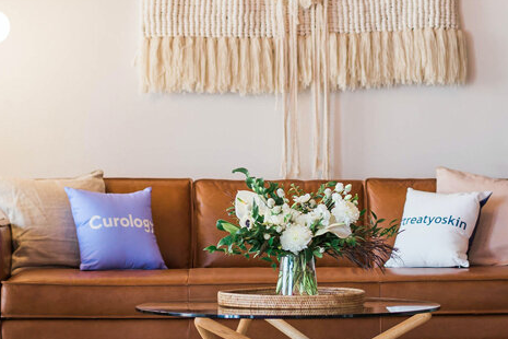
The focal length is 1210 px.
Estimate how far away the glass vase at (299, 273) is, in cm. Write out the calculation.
Edge pixels: (305, 251), (305, 295)
Actual size ~ 13.3 cm
Size in the image = 295 - 251 = 44 px
Distance from the camera = focal length * actual size / size in the image = 1210 * 13.3 / 44 = 365.8 cm
